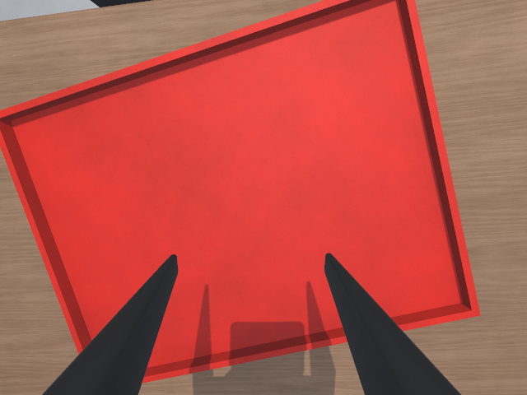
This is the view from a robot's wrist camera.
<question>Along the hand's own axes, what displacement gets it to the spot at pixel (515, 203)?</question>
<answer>Right by 180 millimetres, up by 2 millimetres, forward by 64 millimetres</answer>
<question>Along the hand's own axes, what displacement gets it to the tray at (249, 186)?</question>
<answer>Left by 1 millimetre, up by 10 millimetres, forward by 86 millimetres</answer>
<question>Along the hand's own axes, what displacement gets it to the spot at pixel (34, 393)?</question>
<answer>Left by 191 millimetres, down by 174 millimetres, forward by 74 millimetres</answer>
